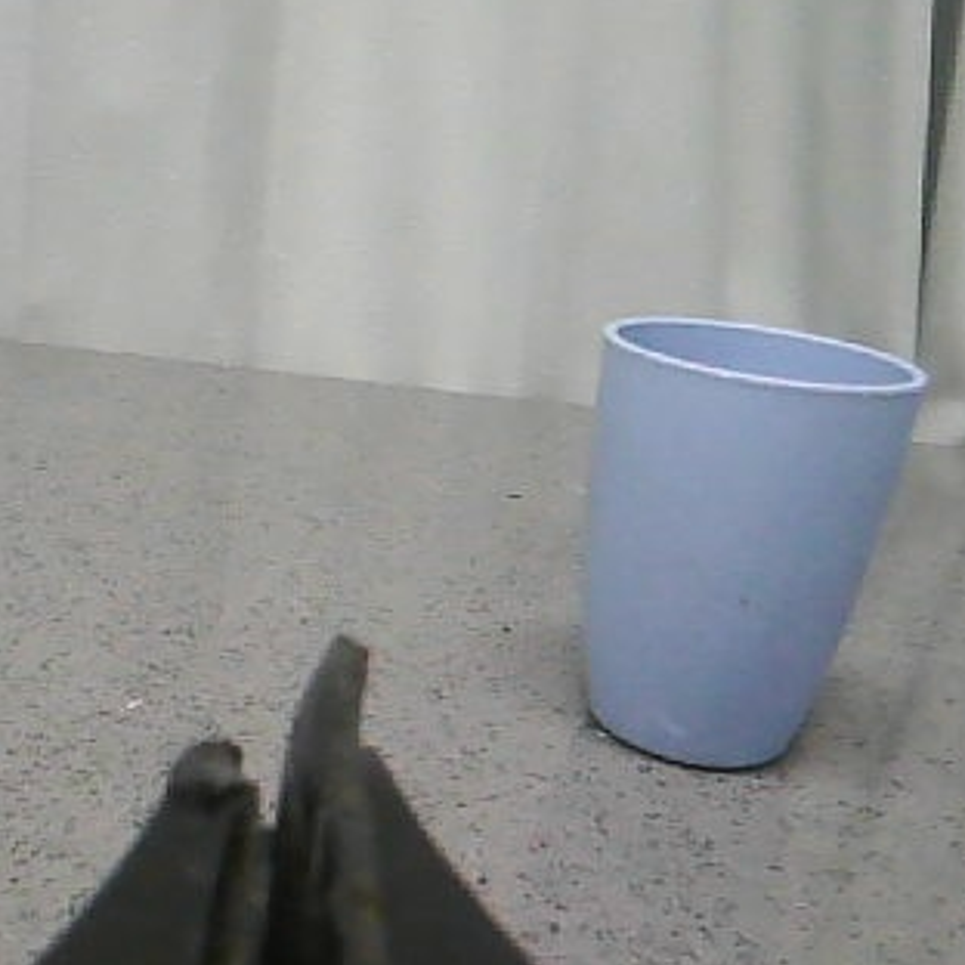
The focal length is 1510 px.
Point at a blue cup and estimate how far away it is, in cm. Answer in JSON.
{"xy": [750, 443], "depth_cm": 35.4}
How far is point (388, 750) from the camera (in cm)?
38.5
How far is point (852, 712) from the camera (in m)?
0.442
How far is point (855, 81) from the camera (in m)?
0.735
